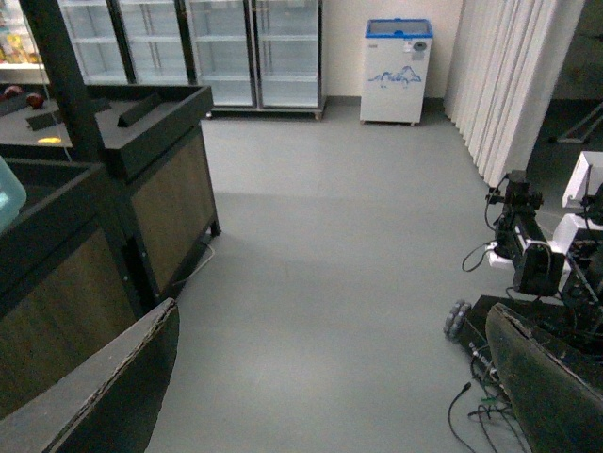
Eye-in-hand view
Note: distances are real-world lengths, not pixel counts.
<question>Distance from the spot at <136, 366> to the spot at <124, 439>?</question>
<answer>The distance is about 1.5 centimetres.</answer>
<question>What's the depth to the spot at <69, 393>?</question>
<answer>The depth is 6.6 centimetres.</answer>
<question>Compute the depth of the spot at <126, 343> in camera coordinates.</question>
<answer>Looks like 7.9 centimetres.</answer>
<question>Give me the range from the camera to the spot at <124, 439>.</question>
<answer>It's roughly 7.6 centimetres from the lens.</answer>
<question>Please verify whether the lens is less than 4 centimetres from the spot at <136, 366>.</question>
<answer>no</answer>
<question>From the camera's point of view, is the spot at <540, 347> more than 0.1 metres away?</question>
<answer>no</answer>
